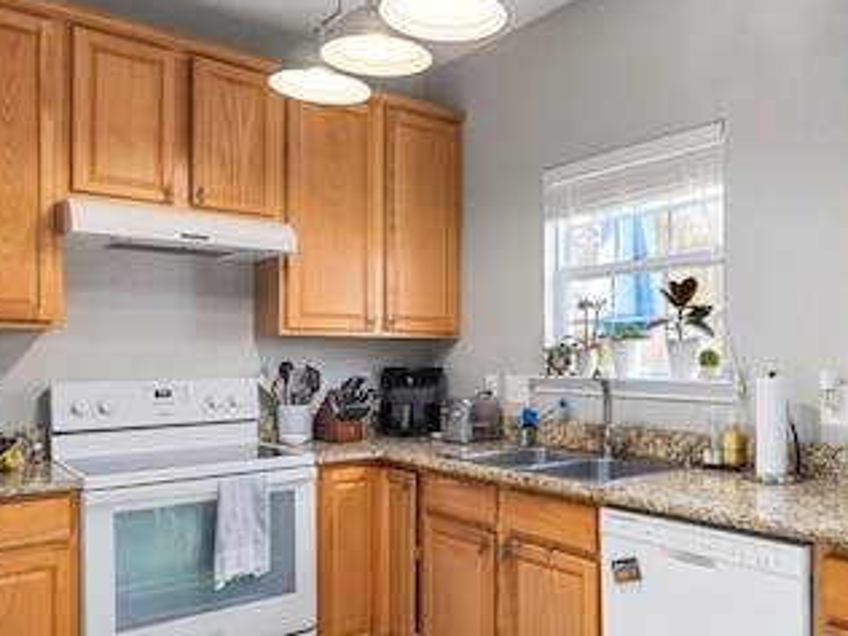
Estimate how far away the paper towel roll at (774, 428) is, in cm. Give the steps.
Endpoints: (771, 372), (772, 482)
True size ≈ 31.6 cm
Size in pixels = √((772 - 771)² + (482 - 372)²) = 110 px
Focal length ≈ 790 px
Depth = focal length · true size / size in pixels = 790 · 31.6 / 110 = 226.9 cm
